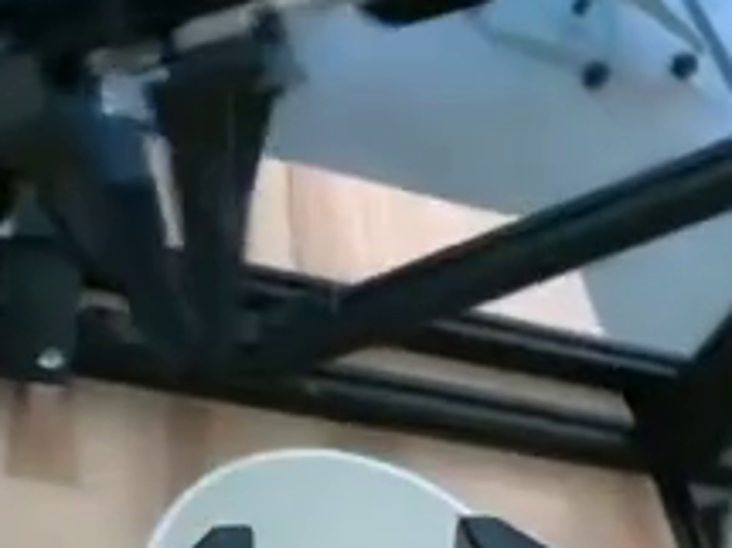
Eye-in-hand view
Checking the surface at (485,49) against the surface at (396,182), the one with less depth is the surface at (396,182).
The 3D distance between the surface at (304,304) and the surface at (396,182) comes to 71.9 inches.
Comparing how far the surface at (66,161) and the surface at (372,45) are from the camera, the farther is the surface at (372,45).
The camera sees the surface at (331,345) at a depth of 18.9 inches.
